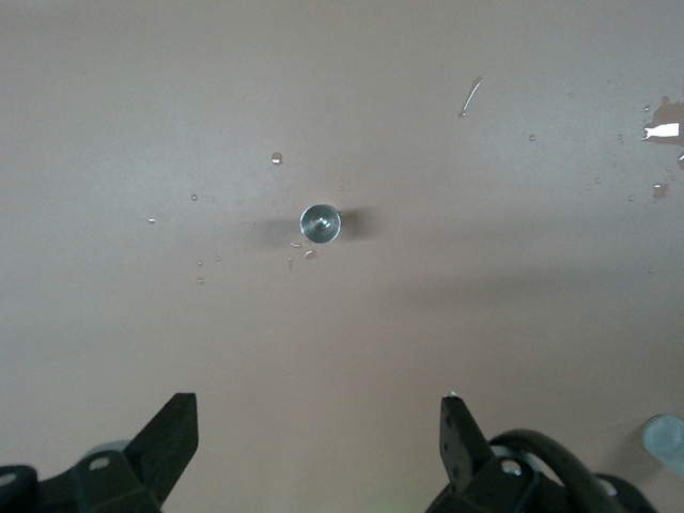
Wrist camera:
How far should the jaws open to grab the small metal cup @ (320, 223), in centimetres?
I'd estimate 6.1 centimetres.
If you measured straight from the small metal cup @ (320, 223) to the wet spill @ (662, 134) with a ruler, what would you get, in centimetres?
Best guess: 51.6 centimetres.
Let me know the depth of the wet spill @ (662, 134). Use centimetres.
Roughly 59.9 centimetres.
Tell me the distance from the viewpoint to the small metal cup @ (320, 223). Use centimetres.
The depth is 60.5 centimetres.
